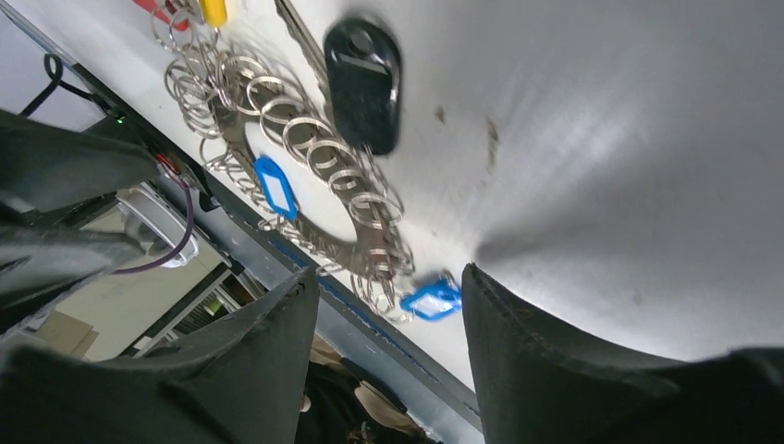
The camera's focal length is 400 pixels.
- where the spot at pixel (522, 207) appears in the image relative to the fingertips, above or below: Above.
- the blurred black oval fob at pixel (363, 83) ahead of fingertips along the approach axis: 2 cm.
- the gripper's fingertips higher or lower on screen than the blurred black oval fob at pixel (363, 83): Lower.
